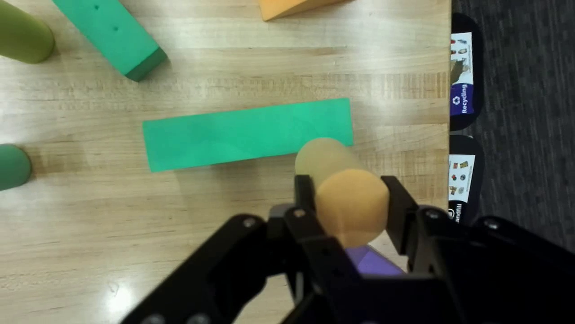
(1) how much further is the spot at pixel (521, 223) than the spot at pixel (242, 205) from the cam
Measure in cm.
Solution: 126 centimeters
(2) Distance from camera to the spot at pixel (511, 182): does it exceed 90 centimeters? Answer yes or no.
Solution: Yes
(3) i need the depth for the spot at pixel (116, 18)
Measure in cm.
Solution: 25 centimeters
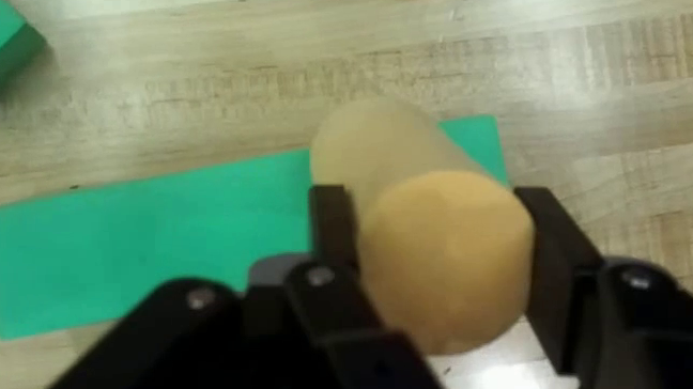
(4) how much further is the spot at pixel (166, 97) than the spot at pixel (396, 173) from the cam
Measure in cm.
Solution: 13 centimeters
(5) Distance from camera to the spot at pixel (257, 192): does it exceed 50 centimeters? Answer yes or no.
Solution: No
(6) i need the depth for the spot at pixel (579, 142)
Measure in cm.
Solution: 32 centimeters
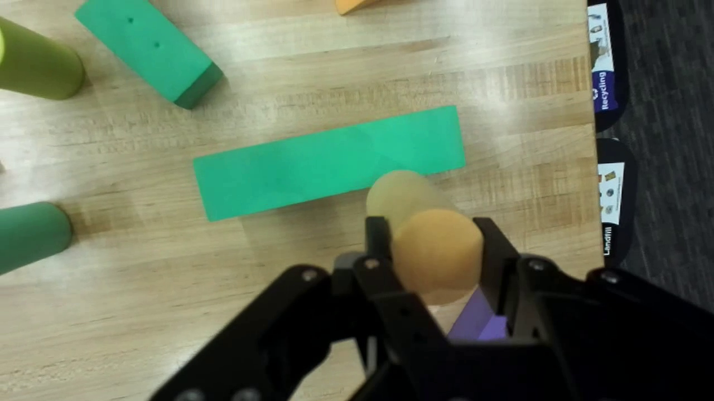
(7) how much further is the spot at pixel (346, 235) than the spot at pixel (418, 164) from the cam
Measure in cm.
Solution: 8 centimeters
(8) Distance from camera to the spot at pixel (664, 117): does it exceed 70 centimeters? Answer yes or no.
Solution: Yes
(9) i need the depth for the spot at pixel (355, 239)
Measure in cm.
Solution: 31 centimeters
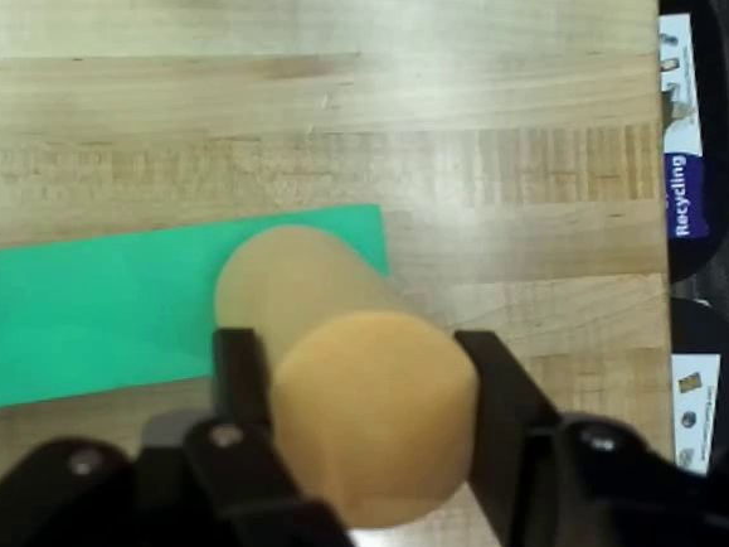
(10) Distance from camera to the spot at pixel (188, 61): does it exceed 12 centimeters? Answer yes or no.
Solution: Yes
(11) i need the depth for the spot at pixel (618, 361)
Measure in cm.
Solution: 35 centimeters
